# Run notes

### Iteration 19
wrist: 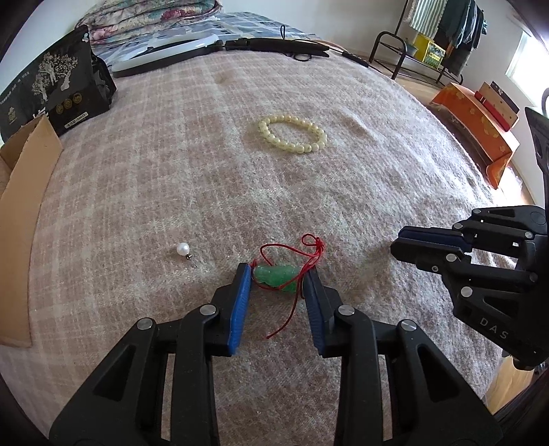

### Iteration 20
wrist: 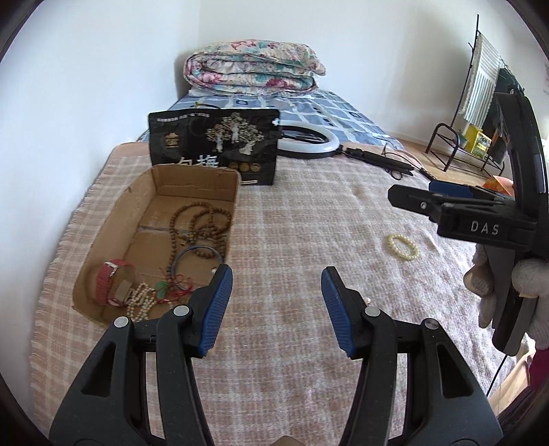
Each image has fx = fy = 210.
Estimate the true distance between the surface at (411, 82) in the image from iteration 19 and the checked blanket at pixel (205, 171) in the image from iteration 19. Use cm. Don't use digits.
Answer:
Two hundred sixteen centimetres
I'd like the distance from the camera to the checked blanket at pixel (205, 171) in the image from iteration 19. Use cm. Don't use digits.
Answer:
Sixteen centimetres
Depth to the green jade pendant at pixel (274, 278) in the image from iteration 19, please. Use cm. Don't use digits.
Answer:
Twelve centimetres
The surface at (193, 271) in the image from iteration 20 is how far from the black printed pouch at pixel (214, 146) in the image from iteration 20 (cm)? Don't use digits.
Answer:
Twenty-two centimetres
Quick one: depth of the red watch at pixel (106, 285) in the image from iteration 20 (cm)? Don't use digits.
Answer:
Sixteen centimetres
